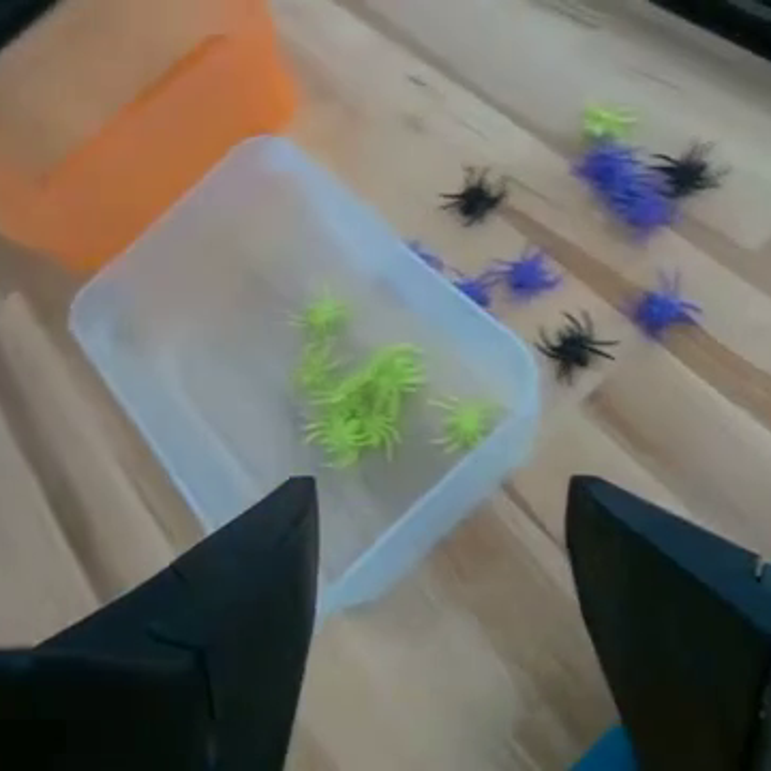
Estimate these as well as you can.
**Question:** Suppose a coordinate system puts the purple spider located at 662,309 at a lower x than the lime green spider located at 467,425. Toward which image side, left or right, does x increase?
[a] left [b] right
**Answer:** a

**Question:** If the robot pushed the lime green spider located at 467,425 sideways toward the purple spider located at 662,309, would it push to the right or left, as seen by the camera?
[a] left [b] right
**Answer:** b

